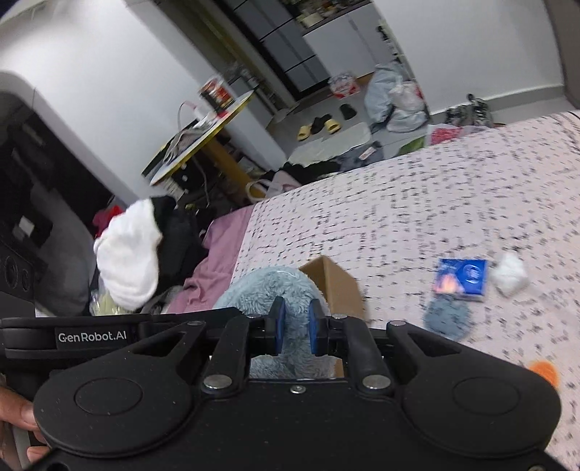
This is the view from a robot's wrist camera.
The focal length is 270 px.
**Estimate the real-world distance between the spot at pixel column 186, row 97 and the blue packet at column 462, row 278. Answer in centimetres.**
about 186.3 cm

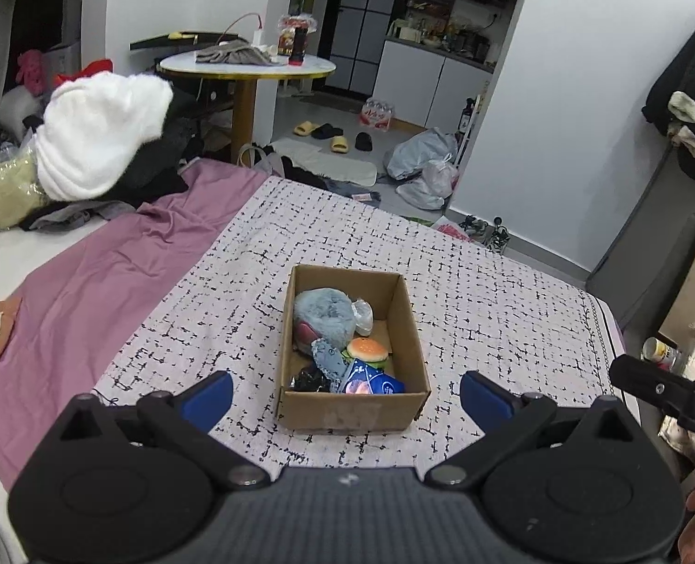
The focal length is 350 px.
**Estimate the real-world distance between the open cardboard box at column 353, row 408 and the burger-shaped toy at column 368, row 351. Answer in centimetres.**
about 10.7 cm

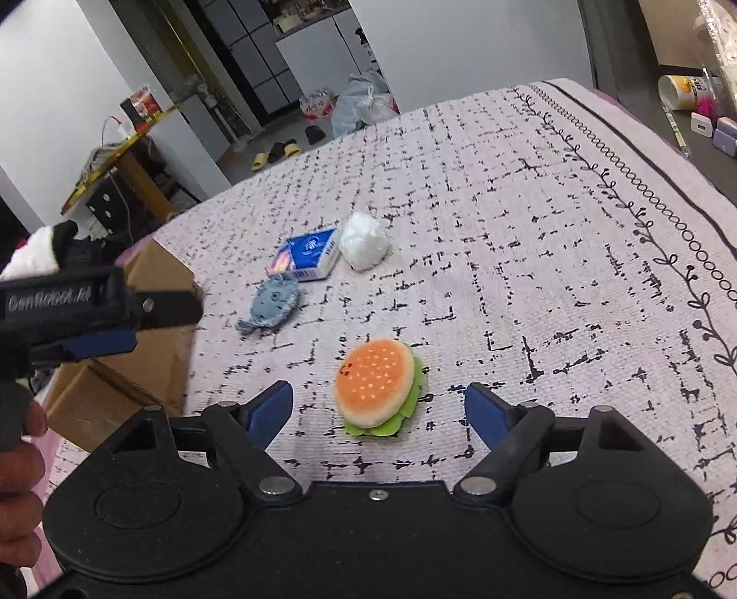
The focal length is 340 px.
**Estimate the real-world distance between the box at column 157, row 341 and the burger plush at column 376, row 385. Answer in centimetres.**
about 22.0 cm

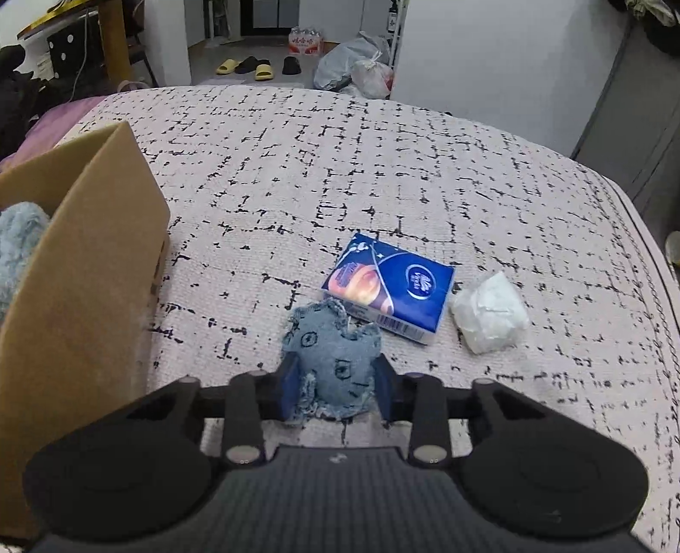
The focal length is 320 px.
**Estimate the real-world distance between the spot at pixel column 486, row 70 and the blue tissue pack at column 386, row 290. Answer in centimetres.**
about 135.9 cm

